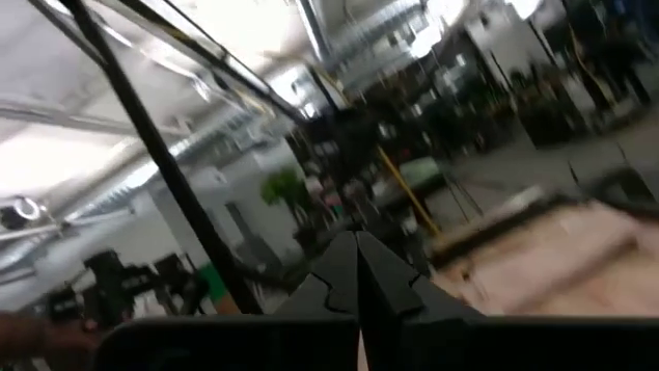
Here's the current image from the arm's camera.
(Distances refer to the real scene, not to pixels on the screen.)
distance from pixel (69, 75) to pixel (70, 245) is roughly 2654 mm
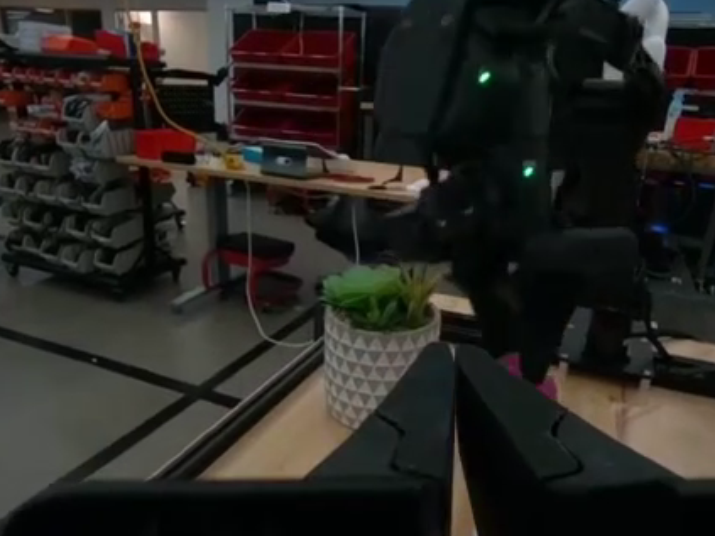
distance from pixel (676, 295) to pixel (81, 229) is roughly 3294 mm
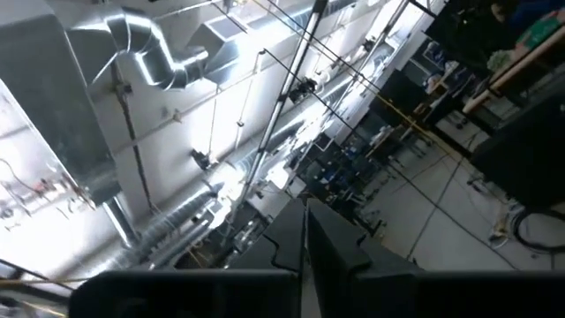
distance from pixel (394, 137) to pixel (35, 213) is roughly 4832 mm
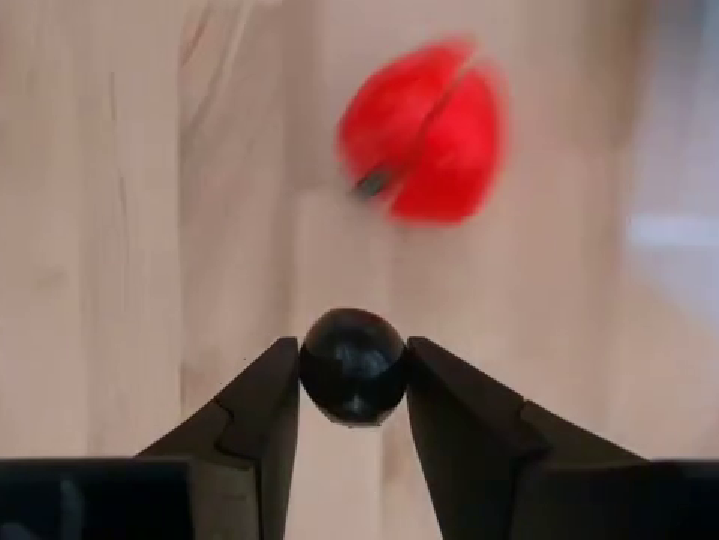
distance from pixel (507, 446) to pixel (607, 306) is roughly 161 mm
